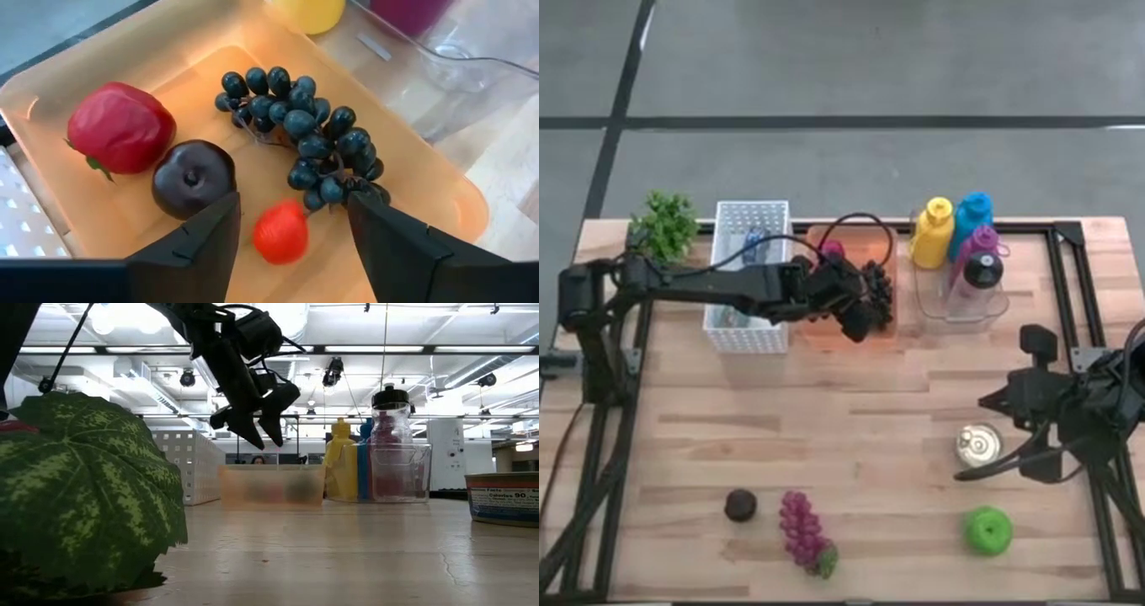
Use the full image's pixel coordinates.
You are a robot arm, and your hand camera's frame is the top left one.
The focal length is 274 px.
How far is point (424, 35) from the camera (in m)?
0.28
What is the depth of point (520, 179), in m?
0.23
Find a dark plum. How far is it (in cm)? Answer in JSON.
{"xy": [193, 178], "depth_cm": 16.8}
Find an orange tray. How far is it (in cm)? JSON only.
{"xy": [421, 181], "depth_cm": 17.9}
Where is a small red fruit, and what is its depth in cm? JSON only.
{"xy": [281, 232], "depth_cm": 16.9}
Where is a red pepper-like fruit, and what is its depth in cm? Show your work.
Location: (120, 126)
Opposite edges: (99, 163), (145, 91)
Span in the image = sqrt((145 - 99)^2 + (163 - 91)^2) = 85 px
Actual span: about 5.7 cm
Depth = focal length * actual span / span in the image = 274 * 5.7 / 85 = 18.4 cm
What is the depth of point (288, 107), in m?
0.19
